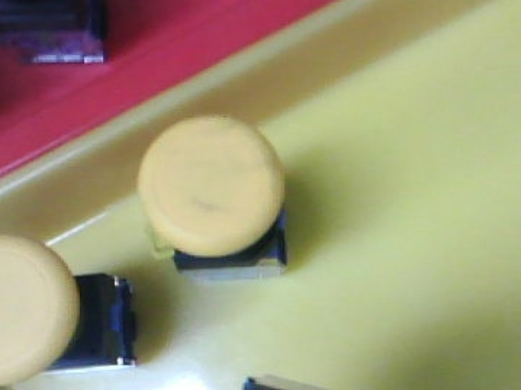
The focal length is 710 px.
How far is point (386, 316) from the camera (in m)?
0.253
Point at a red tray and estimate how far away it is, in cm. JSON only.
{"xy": [180, 15], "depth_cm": 26.9}
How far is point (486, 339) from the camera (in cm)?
25.1
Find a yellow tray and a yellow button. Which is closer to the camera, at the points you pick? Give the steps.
Yellow tray: at (513, 141), depth ≈ 26.2 cm
Yellow button: at (0, 308), depth ≈ 17.8 cm
Depths: 17.8 < 26.2
Closer to the camera: yellow button
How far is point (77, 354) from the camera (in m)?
0.212
